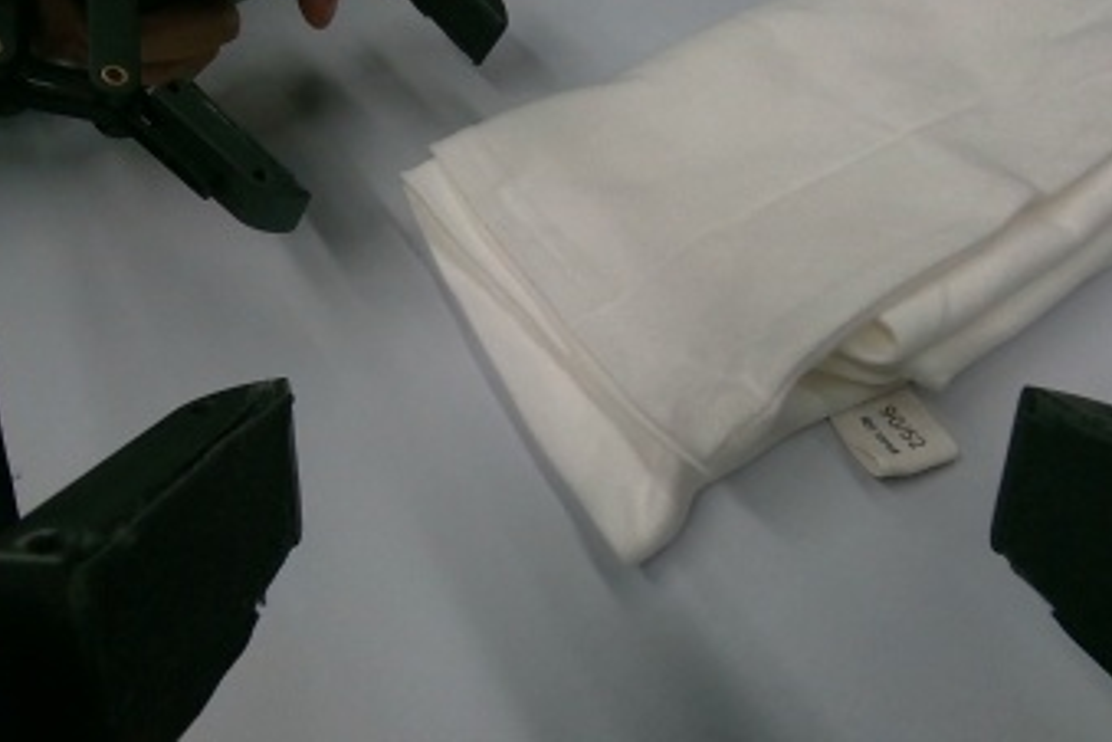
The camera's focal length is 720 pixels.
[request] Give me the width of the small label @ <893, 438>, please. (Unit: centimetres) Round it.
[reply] I'd estimate 2 centimetres.
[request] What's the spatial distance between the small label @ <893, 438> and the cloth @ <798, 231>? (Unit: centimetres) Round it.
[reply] The distance is about 5 centimetres.
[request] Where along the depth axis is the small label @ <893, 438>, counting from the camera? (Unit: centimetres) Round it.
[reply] Somewhere near 17 centimetres.
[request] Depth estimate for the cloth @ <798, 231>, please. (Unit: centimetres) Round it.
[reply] That's 17 centimetres.
